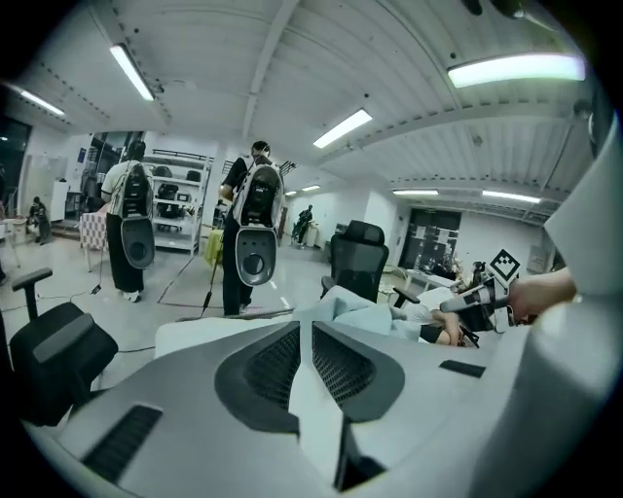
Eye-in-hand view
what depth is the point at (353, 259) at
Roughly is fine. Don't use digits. four feet
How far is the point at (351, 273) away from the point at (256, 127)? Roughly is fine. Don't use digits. eleven feet
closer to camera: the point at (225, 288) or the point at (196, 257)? the point at (225, 288)
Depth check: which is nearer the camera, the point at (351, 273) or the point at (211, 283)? the point at (351, 273)
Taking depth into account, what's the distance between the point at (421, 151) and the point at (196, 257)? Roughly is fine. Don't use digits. sixteen feet
